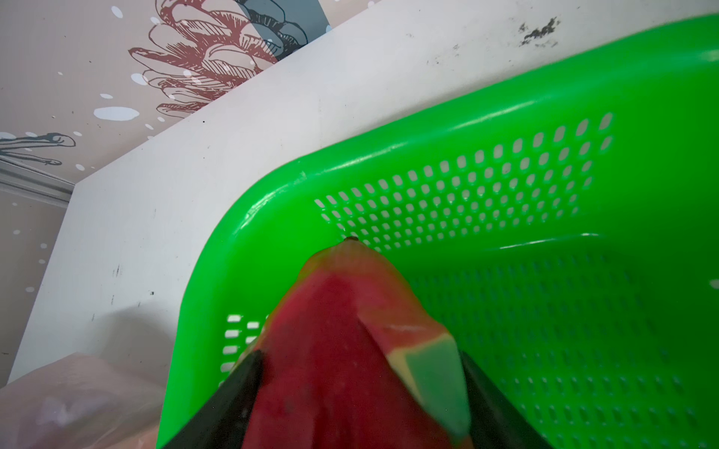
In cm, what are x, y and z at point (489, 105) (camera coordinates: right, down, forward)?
(5.0, -4.1, 9.7)

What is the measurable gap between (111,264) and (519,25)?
0.56 meters

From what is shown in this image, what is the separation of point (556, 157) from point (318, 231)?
0.12m

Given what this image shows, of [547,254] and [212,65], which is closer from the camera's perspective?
[547,254]

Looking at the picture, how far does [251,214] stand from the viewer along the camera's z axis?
13.4 centimetres

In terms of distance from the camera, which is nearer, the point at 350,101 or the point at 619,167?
the point at 619,167

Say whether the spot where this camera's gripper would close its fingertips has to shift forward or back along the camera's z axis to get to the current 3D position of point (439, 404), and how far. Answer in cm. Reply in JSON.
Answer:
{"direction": "back", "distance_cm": 2.4}

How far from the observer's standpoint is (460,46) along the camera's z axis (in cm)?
23.0

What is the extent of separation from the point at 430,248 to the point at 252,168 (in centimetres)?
22.9

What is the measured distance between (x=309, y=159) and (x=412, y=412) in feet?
0.34

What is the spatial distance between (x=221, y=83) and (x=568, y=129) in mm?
435

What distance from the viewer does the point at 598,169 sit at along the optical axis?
0.11 meters

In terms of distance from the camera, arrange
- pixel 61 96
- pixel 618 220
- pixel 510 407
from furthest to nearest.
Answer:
1. pixel 61 96
2. pixel 618 220
3. pixel 510 407

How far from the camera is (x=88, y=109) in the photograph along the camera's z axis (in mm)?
396

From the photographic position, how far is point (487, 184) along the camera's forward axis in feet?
0.41

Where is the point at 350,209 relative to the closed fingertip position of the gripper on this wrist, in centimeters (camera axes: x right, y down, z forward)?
(-0.3, -5.6, 4.6)

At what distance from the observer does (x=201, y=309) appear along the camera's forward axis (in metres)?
0.13

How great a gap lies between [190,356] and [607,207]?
21.9 centimetres

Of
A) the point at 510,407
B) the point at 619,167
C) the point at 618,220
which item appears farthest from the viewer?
the point at 618,220

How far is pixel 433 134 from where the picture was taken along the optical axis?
104 mm

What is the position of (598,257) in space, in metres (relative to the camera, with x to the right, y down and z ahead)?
(0.137, 0.020, 0.143)

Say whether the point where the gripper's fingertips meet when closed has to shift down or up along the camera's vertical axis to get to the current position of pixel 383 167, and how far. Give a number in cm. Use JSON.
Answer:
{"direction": "up", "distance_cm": 7.3}

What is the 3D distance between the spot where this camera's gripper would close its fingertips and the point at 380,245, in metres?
0.08

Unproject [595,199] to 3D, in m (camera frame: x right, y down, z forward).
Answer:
(0.120, -0.010, 0.128)

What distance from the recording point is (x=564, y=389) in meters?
0.13

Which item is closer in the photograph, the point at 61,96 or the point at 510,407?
the point at 510,407

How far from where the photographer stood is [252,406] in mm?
79
